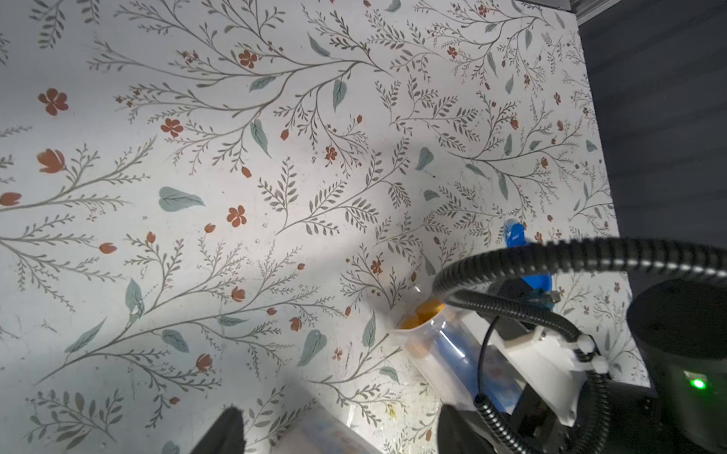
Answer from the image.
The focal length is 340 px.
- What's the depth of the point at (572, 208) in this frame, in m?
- The depth is 0.524 m.
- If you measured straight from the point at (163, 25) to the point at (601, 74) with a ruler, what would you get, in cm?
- Close to 69.1 cm.
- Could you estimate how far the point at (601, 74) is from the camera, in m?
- 0.631 m, roughly.
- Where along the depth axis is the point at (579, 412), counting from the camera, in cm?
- It's roughly 22.5 cm from the lens.
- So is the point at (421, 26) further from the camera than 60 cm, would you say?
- no
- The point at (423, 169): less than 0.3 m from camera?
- no
